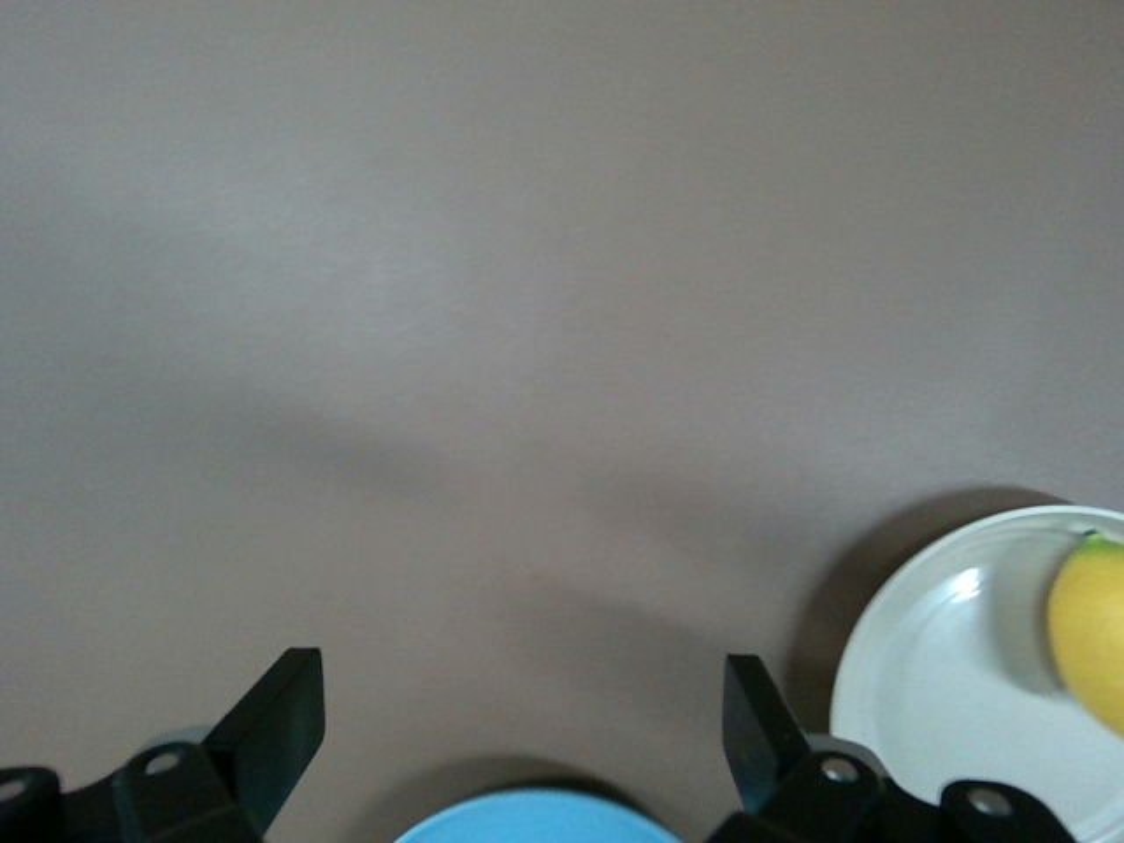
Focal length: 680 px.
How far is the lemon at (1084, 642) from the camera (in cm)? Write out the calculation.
Actual size ≈ 7.2 cm
Opposite edges: (1084, 541), (1084, 706)
Size in the image = 706 - 541 = 165 px
Depth = focal length × actual size / size in the image = 680 × 7.2 / 165 = 29.7 cm
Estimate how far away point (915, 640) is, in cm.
31.8
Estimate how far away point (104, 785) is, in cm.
10.7
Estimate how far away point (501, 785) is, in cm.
33.0
